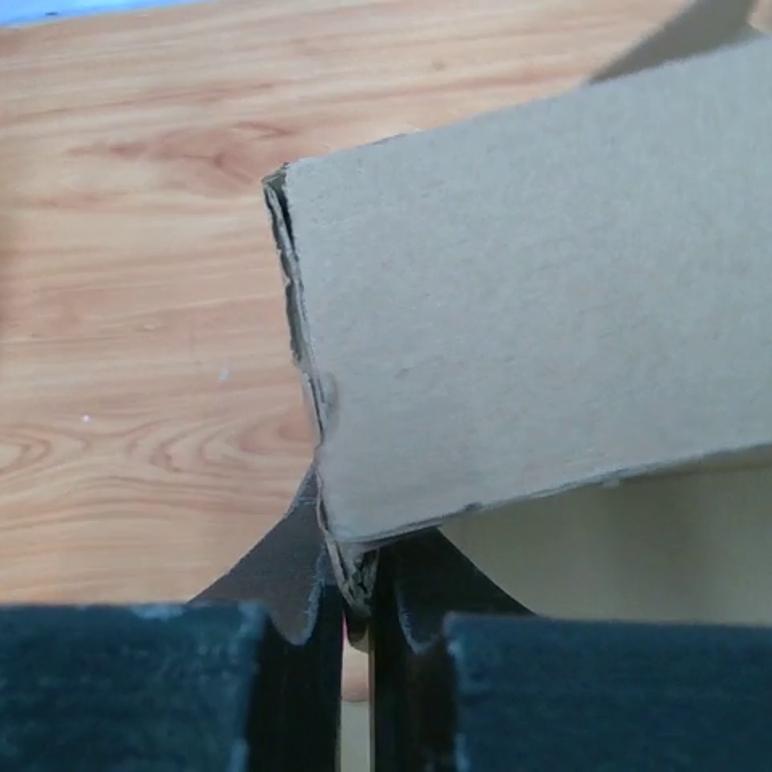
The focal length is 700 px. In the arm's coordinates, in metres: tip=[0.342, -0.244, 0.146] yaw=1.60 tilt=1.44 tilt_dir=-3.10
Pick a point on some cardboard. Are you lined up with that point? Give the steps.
Cardboard: at (650, 274)
Where the gripper would land if lowered vertically: (360, 474)
Offset right in the image ≈ 0.041 m
Offset up in the image ≈ -0.008 m, after correcting for the viewing angle (in raw pixels, the point is above the landing spot)
Image right, in the arm's axes = (cos(yaw), sin(yaw)) = (cos(1.60), sin(1.60)) = (-0.029, 1.000)
Image up, in the arm's axes = (-sin(yaw), cos(yaw)) = (-1.000, -0.029)
Move = offset right · image right + offset up · image up = 0.041 · (-0.029, 1.000) + (-0.008) · (-1.000, -0.029) = (0.007, 0.041) m
Goal = tip + move = (0.342, -0.244) + (0.007, 0.041) = (0.349, -0.203) m
Distance to move = √(0.007² + 0.041²) = 0.042 m
Lined up (within 0.02 m)? 0.042 ≥ 0.02, so no
